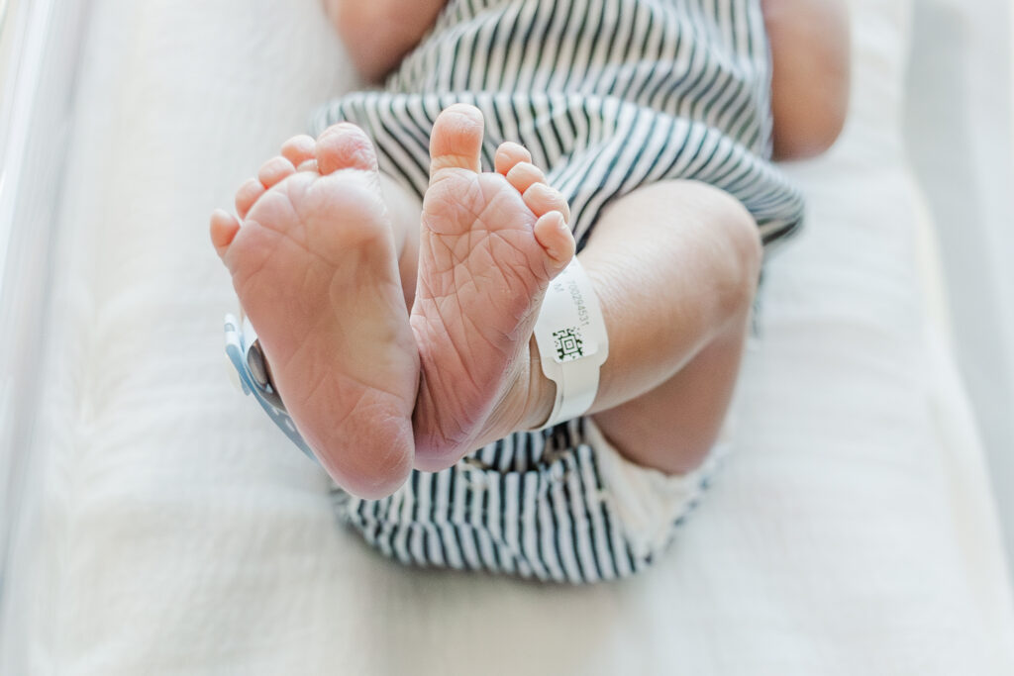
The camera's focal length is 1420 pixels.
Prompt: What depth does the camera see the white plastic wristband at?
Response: About 32.2 centimetres.

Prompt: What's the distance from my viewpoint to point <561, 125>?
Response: About 37.5 centimetres.

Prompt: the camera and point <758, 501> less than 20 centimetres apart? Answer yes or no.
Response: No.

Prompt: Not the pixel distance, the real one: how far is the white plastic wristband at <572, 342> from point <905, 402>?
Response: About 19.6 centimetres.

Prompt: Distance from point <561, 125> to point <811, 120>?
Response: About 12.4 centimetres.

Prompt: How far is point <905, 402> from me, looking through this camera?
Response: About 47.5 centimetres.

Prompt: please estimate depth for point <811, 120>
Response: About 46.4 centimetres.

